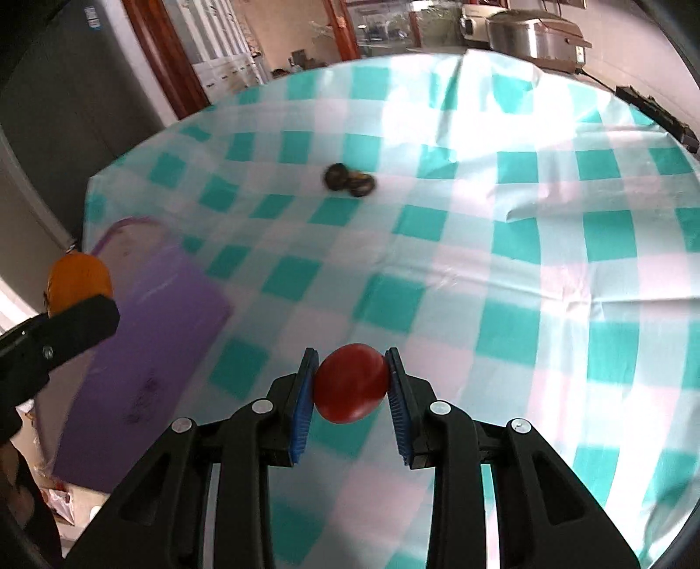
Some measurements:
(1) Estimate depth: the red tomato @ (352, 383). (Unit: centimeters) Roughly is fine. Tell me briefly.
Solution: Depth: 10 cm.
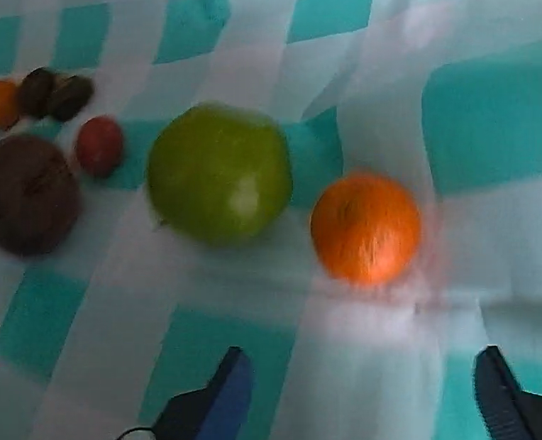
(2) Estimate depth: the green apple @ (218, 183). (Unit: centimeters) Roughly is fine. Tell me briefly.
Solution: Depth: 16 cm.
